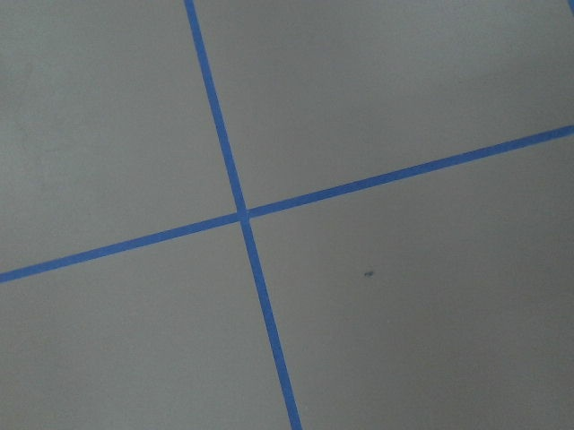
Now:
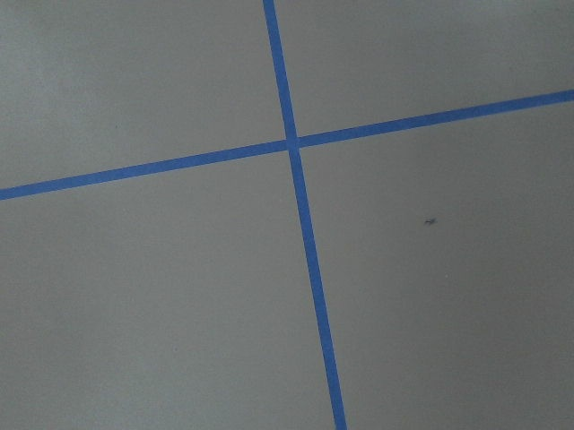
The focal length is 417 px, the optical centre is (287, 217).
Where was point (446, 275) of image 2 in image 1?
[387, 321]
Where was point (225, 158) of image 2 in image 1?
[185, 233]
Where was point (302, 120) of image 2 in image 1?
[250, 194]
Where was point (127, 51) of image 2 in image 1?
[95, 148]
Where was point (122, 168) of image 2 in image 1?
[95, 250]
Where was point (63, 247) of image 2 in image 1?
[46, 325]
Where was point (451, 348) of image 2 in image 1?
[399, 387]
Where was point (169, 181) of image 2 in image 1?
[138, 257]
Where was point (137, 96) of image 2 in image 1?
[105, 185]
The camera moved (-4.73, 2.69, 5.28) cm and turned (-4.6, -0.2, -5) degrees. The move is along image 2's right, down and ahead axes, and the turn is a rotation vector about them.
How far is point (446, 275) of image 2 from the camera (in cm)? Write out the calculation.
In image 1: (387, 321)
Lens distortion: small
Without the rotation = (387, 321) rotated by (4.6, 0.2, 5) degrees = (379, 294)
Disparity in x = 379 − 446 = -67 px
Pixels from centre = 379 − 287 = 92 px
Depth = (focal length × move right − pixels from centre × move ahead) / disparity = (417 × (-4.73) − 92 × 5.28) / (-67) = (-1972.41 − 485.76) / (-67) = -2458.17 / (-67) = 36.7 cm
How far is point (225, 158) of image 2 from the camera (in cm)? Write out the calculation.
In image 1: (185, 233)
Lens distortion: small
Without the rotation = (185, 233) rotated by (4.6, 0.2, 5) degrees = (187, 191)
Disparity in x = 187 − 225 = -38 px
Pixels from centre = 187 − 287 = -100 px
Depth = (focal length × move right − pixels from centre × move ahead) / disparity = (417 × (-4.73) − (-100) × 5.28) / (-38) = (-1972.41 − (-528)) / (-38) = -1444.41 / (-38) = 38.0 cm
